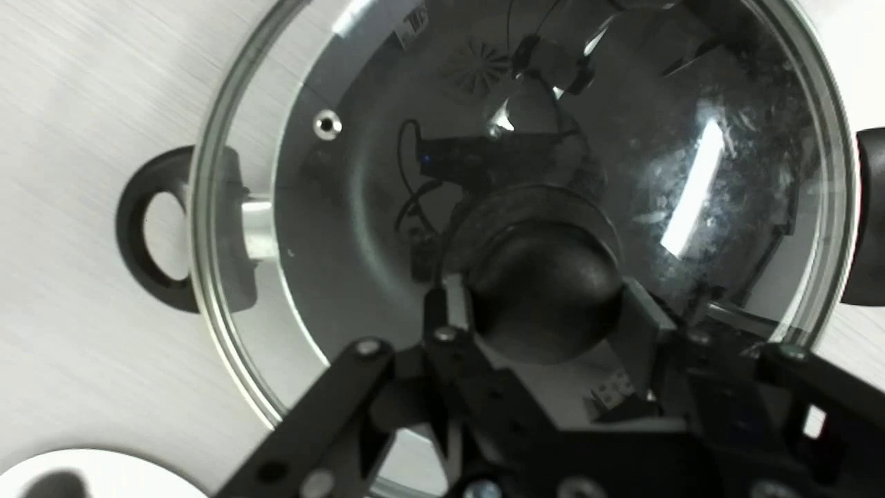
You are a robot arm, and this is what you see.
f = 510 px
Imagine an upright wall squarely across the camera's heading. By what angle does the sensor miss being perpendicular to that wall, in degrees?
About 16 degrees.

